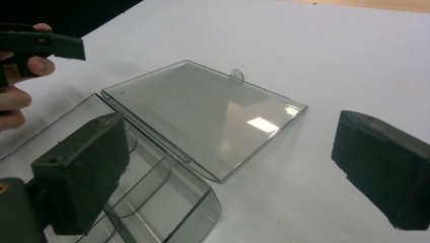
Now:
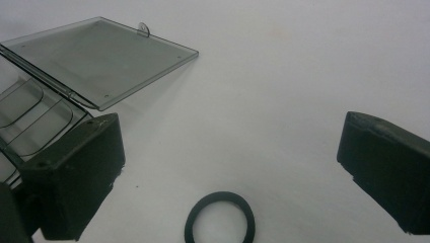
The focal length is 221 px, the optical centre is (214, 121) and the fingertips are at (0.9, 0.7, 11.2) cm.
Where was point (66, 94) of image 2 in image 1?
[180, 159]
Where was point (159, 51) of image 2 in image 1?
[259, 101]
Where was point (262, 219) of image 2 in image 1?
out of view
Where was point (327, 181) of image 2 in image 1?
out of view
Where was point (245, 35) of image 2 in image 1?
[363, 88]
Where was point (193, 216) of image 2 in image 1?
out of view
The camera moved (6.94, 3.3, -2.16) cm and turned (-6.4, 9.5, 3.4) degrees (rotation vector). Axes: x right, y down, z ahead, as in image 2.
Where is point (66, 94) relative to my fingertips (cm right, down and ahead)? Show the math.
In image 1: (180, 159)
Lens distortion: small
Corrected for the turn = (180, 159) rotated by (6.4, -9.5, -3.4) degrees = (144, 138)
Disparity in x = 144 - 66 = 78 px
Pixels from centre = 144 - 214 = -70 px
Depth = (focal length × move right - pixels from centre × move ahead) / disparity = (221 × 6.94 - (-70) × (-2.16)) / 78 = (1533.74 - 151.2) / 78 = 1382.54 / 78 = 17.7 cm
Right of the camera ≈ -12.0 cm
Down from the camera ≈ -2.2 cm
From the fingertips = (right, down, depth) - fingertips = (-12.0, -2.2, 17.7) - (0.9, 0.7, 11.2) = (-12.9, -2.9, 6.5) cm
Would the fingertips close on that exact spot? no
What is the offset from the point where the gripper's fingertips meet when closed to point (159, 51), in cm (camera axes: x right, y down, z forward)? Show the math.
In image 1: (259, 101)
Lens distortion: small
Corrected for the turn = (259, 101) rotated by (6.4, -9.5, -3.4) degrees = (220, 75)
Disparity in x = 220 - 159 = 61 px
Pixels from centre = 220 - 214 = 6 px
Depth = (focal length × move right - pixels from centre × move ahead) / disparity = (221 × 6.94 - 6 × (-2.16)) / 61 = (1533.74 - (-12.96)) / 61 = 1546.7 / 61 = 25.4 cm
Right of the camera = (x - centre x) × depth / focal length = (159 - 214) × 25.4 / 221 = -6.3 cm
Down from the camera = (y - centre y) × depth / focal length = (51 - 121) × 25.4 / 221 = -8.0 cm
From the fingertips = (right, down, depth) - fingertips = (-6.3, -8.0, 25.4) - (0.9, 0.7, 11.2) = (-7.2, -8.7, 14.2) cm
Would the fingertips close on that exact spot? no
